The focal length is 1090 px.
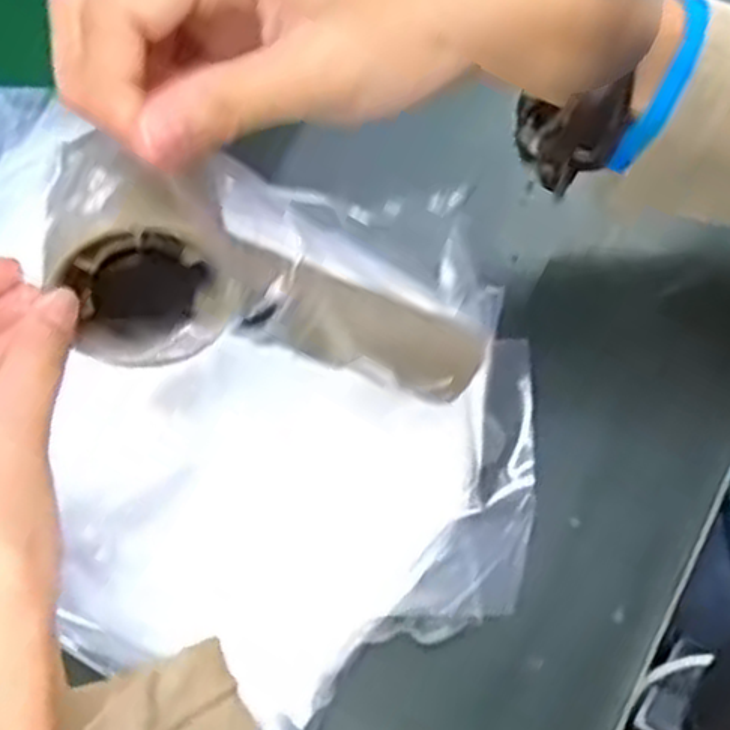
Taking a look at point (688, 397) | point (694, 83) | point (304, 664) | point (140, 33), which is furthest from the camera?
point (688, 397)

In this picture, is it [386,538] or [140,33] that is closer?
[140,33]

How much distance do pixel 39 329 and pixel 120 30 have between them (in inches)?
3.32

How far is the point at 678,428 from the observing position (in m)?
0.471

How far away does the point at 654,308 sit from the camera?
483mm

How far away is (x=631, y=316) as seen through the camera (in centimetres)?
48.5

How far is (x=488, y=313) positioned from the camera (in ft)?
1.518

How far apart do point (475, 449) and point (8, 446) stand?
8.24 inches

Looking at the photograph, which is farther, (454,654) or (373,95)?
(454,654)

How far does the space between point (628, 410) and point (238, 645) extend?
193mm

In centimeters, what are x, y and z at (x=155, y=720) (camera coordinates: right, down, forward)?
(-5.8, 9.8, 29.5)

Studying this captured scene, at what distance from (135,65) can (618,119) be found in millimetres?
153

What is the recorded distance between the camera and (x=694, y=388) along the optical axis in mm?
475

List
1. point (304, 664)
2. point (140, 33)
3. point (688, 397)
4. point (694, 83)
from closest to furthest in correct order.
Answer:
point (140, 33) < point (694, 83) < point (304, 664) < point (688, 397)

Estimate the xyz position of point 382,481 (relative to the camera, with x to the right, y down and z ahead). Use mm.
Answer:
(7, 48, 444)

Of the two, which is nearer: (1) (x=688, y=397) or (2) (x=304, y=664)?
(2) (x=304, y=664)

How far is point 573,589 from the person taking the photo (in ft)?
1.439

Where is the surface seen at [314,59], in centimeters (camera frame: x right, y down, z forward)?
(-1.4, -8.3, 29.8)

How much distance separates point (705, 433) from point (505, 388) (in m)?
0.097

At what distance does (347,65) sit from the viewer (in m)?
0.302

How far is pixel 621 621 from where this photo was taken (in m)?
0.438

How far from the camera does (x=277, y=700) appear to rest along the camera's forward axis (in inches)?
16.65
